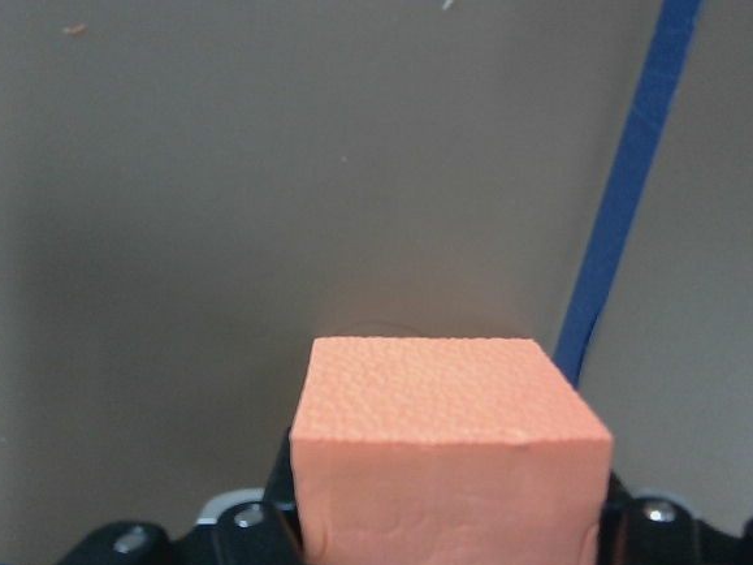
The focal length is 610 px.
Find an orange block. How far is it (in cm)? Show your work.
Pixel: (453, 461)
Edges: (295, 481), (606, 481)
Span in pixels = 606 - 295 = 311 px
Actual span: about 5.8 cm
Distance = focal length * actual span / span in pixels = 610 * 5.8 / 311 = 11.4 cm
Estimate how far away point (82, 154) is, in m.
0.15
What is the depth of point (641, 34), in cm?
15.2
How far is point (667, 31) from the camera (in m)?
0.15
